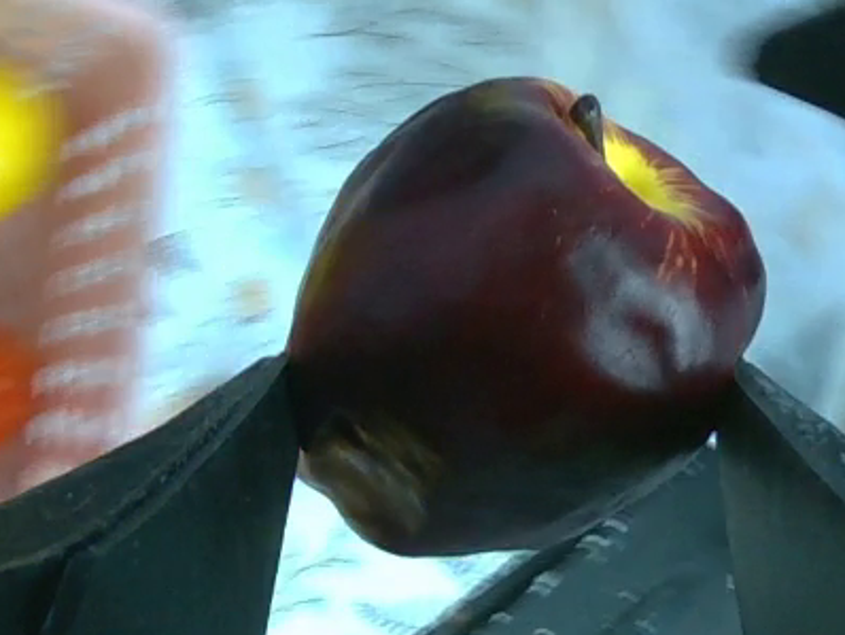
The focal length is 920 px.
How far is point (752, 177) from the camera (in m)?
0.561
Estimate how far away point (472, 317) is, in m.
0.111
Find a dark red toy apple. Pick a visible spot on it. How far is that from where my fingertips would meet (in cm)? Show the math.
Where the fingertips would meet: pixel (504, 379), depth ≈ 14.9 cm
Dark red toy apple: pixel (529, 306), depth ≈ 10.9 cm
Forward = object depth - fingertip depth = 10.9 - 14.9 = -4.0 cm
Right of the fingertips ≈ 0.4 cm
Down from the fingertips ≈ -1.4 cm
Distance = sqrt(forward^2 + right^2 + down^2) = sqrt((-4.0)^2 + 0.4^2 + (-1.4)^2) = 4.3 cm
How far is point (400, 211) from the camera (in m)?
0.118
